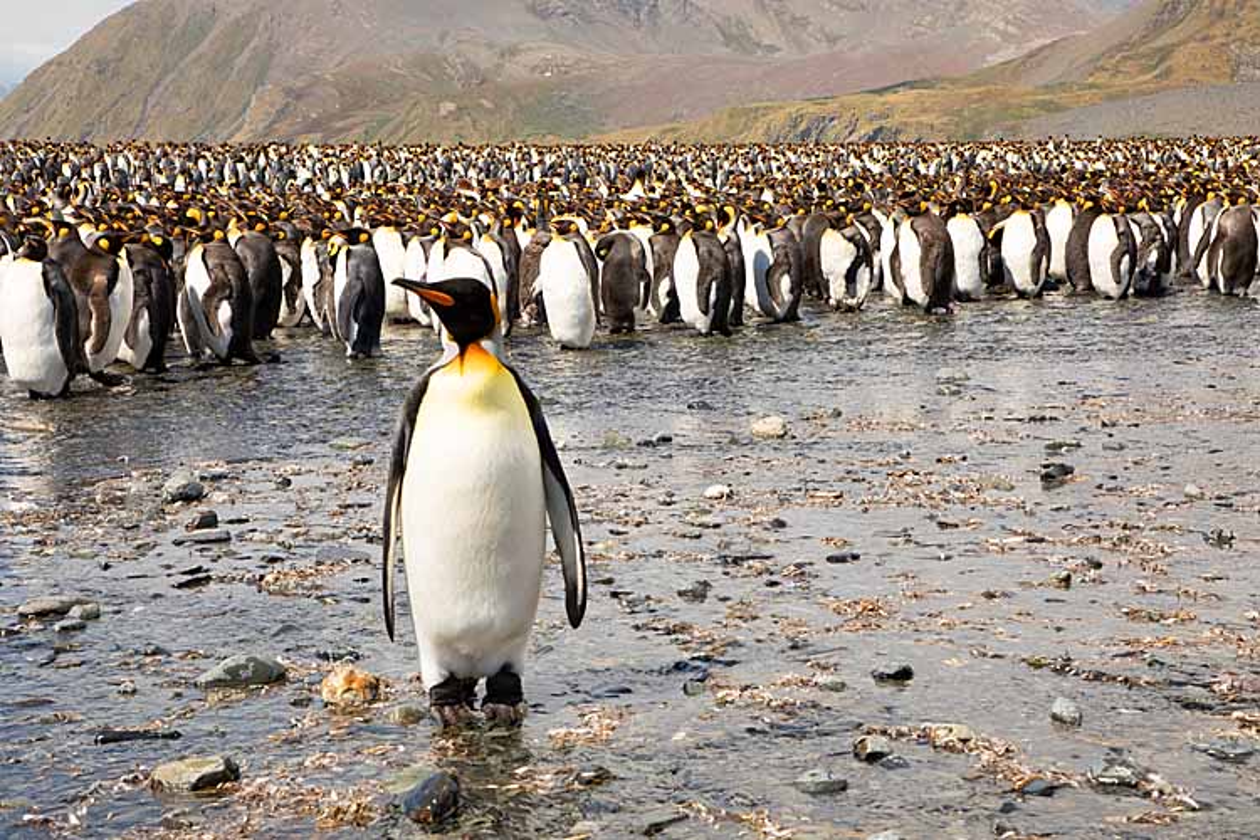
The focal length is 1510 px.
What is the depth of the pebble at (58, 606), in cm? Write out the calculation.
Opposite edges: (17, 608), (91, 602)
Physical span: about 29.0 cm
Span in pixels = sqrt((91 - 17)^2 + (608 - 602)^2) = 74 px
Depth = focal length * physical span / span in pixels = 1510 * 29.0 / 74 = 591.8 cm
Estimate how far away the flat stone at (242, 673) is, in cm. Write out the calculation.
Opposite edges: (197, 678), (287, 671)
Physical span: about 30.2 cm
Span in pixels = sqrt((287 - 197)^2 + (678 - 671)^2) = 90 px
Depth = focal length * physical span / span in pixels = 1510 * 30.2 / 90 = 506.7 cm
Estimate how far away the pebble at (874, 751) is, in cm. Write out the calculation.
Opposite edges: (851, 749), (892, 749)
Physical span: about 11.5 cm
Span in pixels = 892 - 851 = 41 px
Depth = focal length * physical span / span in pixels = 1510 * 11.5 / 41 = 423.5 cm
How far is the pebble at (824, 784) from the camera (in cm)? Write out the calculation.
Opposite edges: (794, 782), (848, 782)
Physical span: about 14.8 cm
Span in pixels = 848 - 794 = 54 px
Depth = focal length * physical span / span in pixels = 1510 * 14.8 / 54 = 413.9 cm
